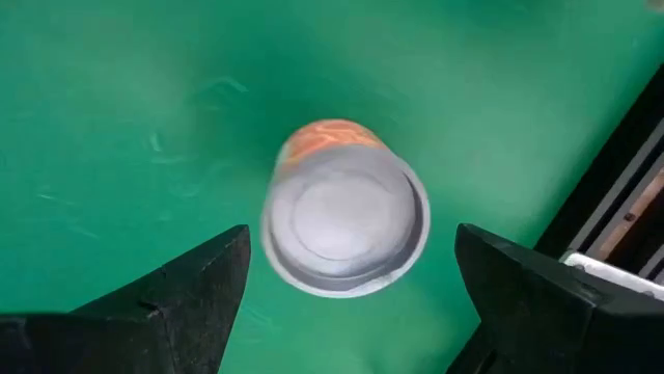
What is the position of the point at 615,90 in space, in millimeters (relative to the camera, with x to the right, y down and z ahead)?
(152, -51, 176)

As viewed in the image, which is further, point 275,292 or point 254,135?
point 275,292

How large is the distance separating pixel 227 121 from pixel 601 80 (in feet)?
0.646

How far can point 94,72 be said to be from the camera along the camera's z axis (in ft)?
0.562

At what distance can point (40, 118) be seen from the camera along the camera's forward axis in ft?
0.586

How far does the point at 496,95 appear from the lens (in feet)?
0.578

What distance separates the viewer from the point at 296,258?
129mm

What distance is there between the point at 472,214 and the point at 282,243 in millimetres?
125

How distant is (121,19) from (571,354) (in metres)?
0.211

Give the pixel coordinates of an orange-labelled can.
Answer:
[346, 216]

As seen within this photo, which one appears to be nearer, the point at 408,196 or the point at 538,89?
the point at 408,196

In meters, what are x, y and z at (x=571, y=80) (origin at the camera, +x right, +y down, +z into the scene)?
(0.127, -0.056, 0.174)

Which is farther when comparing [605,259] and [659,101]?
[605,259]

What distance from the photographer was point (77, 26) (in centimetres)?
16.4

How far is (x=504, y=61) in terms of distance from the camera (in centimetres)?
17.1

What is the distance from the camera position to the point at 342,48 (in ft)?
0.552

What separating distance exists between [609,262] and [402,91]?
0.544ft

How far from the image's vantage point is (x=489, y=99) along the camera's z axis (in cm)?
17.7
